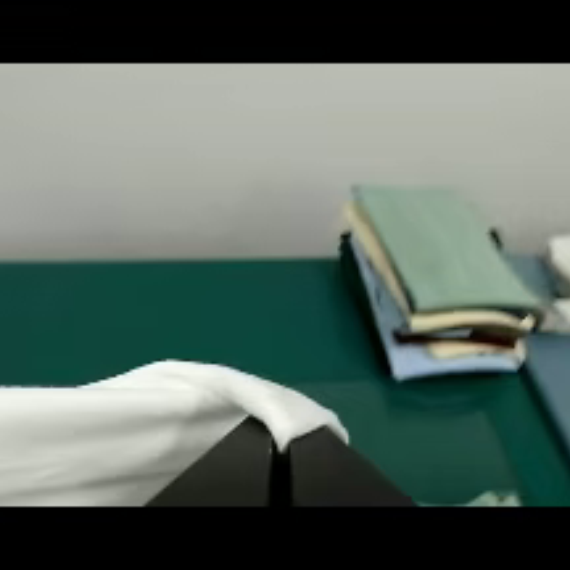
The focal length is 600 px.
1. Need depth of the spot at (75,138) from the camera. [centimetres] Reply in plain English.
From where the picture was taken, the spot at (75,138) is about 70.3 cm away.
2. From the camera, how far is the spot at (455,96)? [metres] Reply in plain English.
The depth of the spot at (455,96) is 0.785 m.
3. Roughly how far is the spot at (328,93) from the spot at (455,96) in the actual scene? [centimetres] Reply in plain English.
The segment joining the spot at (328,93) and the spot at (455,96) has a length of 16.5 cm.
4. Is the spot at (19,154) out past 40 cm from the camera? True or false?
true
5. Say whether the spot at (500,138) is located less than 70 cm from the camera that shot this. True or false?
false
